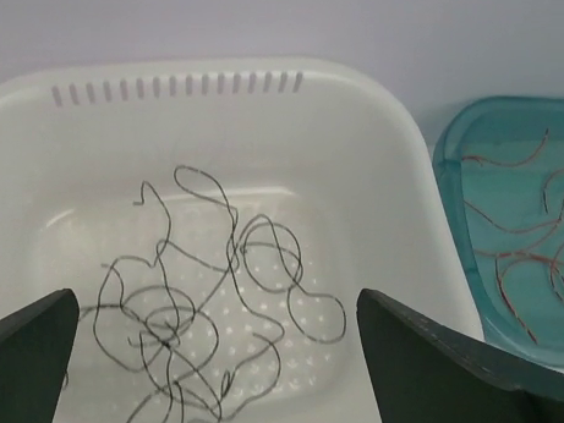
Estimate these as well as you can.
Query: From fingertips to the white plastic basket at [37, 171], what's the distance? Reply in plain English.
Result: The gap between the jaw tips and the white plastic basket at [37, 171] is about 29 centimetres.
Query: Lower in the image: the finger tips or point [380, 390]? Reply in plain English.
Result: Point [380, 390] is lower in the image.
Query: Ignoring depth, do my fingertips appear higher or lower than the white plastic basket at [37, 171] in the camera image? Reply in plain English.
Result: The fingertips are lower in the camera image.
